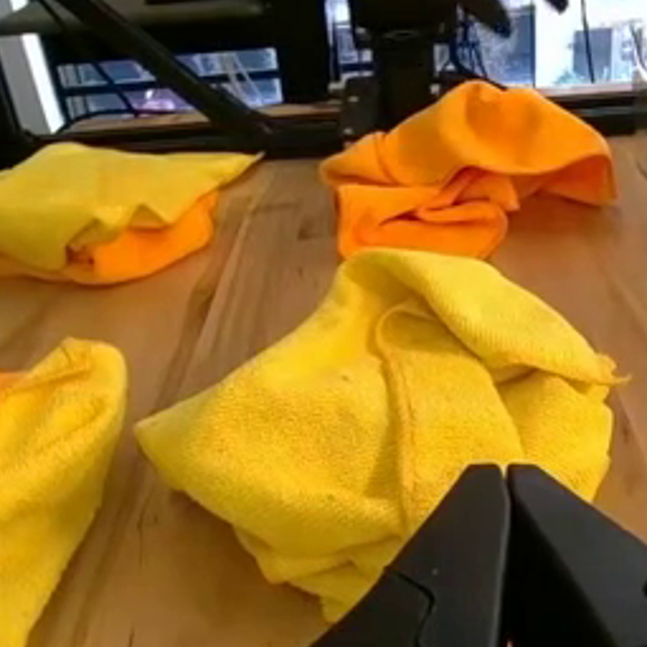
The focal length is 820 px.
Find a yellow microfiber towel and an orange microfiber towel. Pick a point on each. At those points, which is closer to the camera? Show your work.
Yellow microfiber towel: pixel (432, 379), depth ≈ 31.1 cm
Orange microfiber towel: pixel (432, 181), depth ≈ 56.0 cm
Compare the depths: 31.1 < 56.0
Closer: yellow microfiber towel
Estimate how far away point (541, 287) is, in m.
0.499
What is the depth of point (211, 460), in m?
0.281
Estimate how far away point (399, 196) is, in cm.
55.0
